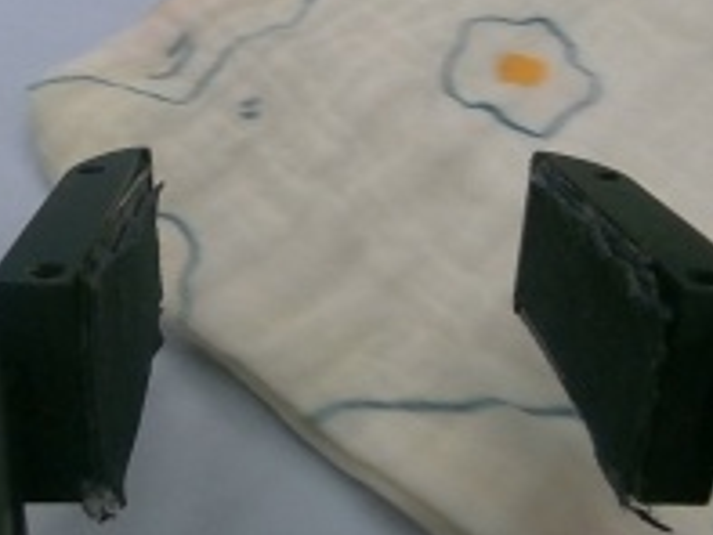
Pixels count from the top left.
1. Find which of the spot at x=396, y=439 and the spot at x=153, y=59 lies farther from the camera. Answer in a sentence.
That's the spot at x=153, y=59.
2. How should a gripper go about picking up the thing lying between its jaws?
Pinch a fold gently and lift slowly
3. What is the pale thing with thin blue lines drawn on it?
A piece of cloth
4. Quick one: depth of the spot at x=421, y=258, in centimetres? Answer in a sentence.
It's roughly 13.3 cm from the lens.
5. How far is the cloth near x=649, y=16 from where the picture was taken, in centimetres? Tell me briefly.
Maybe 16.4 cm.
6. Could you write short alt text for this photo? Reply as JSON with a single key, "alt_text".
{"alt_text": "Two dark gripper jaws open above a cream cloth with blue line drawings and an orange-centred flower shape."}
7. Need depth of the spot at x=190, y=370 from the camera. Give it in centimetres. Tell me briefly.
Roughly 12.0 cm from the viewpoint.
